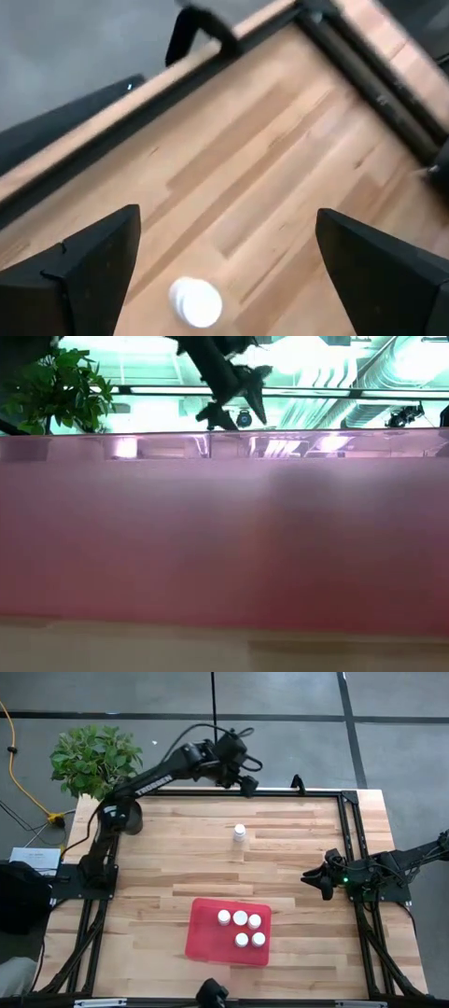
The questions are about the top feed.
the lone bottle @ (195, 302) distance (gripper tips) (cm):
18.6
